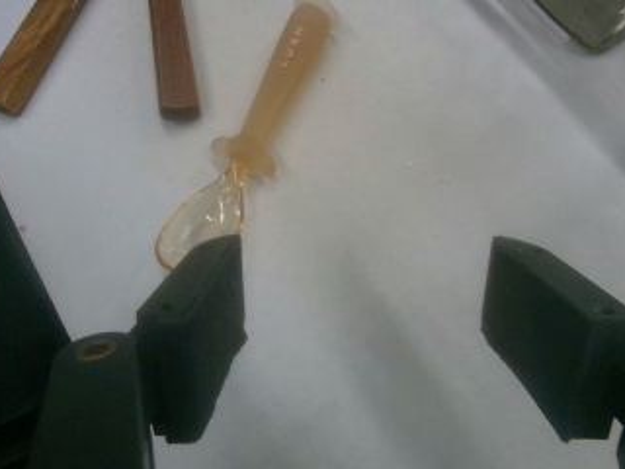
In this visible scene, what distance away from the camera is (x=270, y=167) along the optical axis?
0.170 m

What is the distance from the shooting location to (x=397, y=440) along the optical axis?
0.478ft

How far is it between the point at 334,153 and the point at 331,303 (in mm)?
62

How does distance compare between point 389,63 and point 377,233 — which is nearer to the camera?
point 377,233

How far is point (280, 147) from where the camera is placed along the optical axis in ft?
0.588

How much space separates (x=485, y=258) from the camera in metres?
0.160

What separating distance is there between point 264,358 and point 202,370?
87 mm

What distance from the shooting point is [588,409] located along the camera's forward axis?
0.224 ft

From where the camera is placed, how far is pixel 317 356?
6.11 inches

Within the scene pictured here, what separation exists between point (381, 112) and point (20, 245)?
159 millimetres

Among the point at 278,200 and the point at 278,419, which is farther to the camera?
the point at 278,200

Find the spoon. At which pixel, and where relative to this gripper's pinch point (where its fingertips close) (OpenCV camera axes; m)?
[249, 137], offset (-0.037, -0.045, 0.057)

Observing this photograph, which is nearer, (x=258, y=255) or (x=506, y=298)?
(x=506, y=298)

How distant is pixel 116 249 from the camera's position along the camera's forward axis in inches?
6.76

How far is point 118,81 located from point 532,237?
19.0 centimetres

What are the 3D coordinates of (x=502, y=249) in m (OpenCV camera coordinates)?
(0.041, 0.003, 0.090)

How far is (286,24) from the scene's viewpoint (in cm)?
18.0

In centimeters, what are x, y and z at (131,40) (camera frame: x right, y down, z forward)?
(-8.4, -9.1, 20.0)
